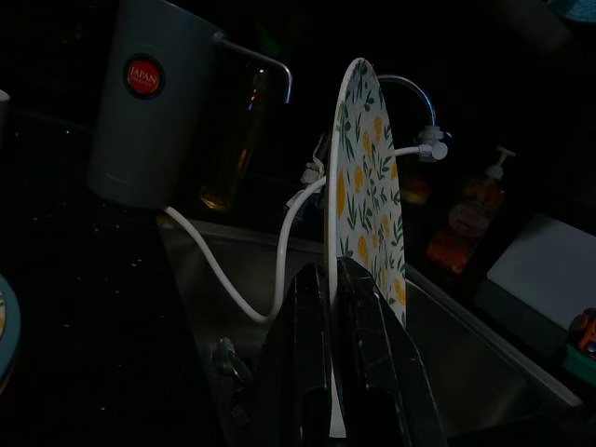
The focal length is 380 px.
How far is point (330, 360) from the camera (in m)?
0.071
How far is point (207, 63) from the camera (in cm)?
44.5
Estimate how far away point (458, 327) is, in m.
0.668
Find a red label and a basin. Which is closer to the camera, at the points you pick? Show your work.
Red label: pixel (143, 78), depth ≈ 42.2 cm
Basin: pixel (472, 374), depth ≈ 62.9 cm
Compare the depths: 42.2 < 62.9
Closer: red label
